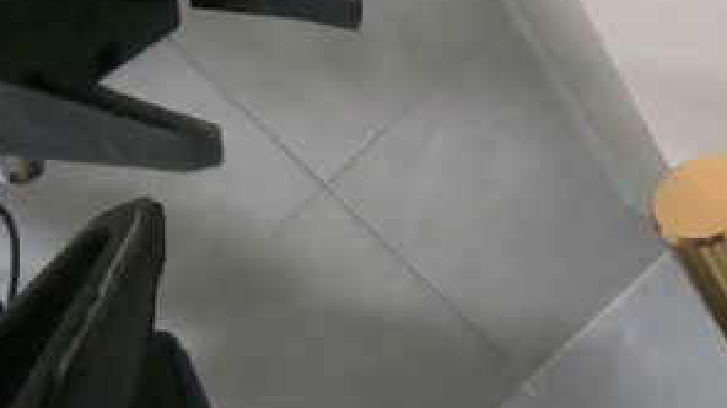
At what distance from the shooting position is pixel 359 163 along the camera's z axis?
0.653 m

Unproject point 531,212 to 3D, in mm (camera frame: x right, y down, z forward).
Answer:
(157, 9, 735)

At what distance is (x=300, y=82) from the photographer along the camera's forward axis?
59.4 cm

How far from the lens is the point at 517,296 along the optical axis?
0.796 m

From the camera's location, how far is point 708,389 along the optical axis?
2.513 feet

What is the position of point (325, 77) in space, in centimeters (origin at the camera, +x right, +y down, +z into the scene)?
(-2.6, -9.2, 59.6)

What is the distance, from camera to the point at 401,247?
71.7 centimetres

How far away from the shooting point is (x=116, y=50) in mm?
277

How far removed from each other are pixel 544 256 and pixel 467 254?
0.085 metres

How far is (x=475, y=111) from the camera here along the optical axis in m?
0.645

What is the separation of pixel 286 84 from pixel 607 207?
13.60 inches

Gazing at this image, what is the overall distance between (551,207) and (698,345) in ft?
0.754

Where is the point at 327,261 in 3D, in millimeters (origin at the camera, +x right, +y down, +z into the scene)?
(-29, 51, 699)

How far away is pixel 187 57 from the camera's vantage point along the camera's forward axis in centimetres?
56.3

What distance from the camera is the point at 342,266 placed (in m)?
0.709

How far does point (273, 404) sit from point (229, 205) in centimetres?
23.2
